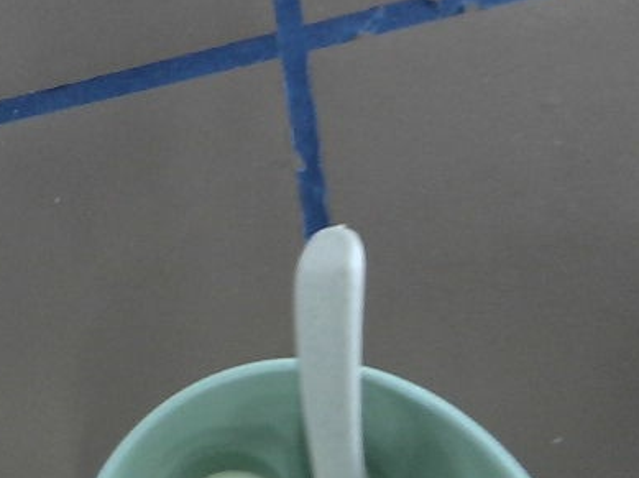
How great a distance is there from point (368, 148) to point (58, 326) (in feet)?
0.431

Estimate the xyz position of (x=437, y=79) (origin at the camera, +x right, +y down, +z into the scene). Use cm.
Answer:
(3.9, -5.3, 25.8)

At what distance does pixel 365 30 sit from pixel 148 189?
3.78 inches

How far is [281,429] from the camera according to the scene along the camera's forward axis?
0.758 ft

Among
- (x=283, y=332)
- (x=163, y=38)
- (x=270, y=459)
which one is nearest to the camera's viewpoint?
(x=270, y=459)

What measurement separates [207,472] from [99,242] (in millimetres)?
95

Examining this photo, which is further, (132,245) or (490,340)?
(132,245)

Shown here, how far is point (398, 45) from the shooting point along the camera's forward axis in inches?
10.31

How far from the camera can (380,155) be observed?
25.9cm

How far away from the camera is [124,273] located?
0.274 m

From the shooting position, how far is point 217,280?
26.6 cm

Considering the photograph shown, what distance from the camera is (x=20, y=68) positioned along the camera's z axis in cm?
29.1

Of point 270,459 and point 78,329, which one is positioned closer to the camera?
point 270,459

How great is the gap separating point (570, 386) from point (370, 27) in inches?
5.27

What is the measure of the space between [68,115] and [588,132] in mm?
185

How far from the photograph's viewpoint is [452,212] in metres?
0.253

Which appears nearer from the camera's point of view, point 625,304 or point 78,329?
point 625,304

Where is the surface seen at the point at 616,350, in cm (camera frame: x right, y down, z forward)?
(8.9, 3.3, 24.0)

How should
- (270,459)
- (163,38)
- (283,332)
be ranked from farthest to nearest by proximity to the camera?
(163,38)
(283,332)
(270,459)

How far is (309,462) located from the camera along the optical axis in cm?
24.0

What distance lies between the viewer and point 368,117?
0.857 ft

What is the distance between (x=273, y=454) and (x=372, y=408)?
40mm

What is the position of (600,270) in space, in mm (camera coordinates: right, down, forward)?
(85, 9, 243)
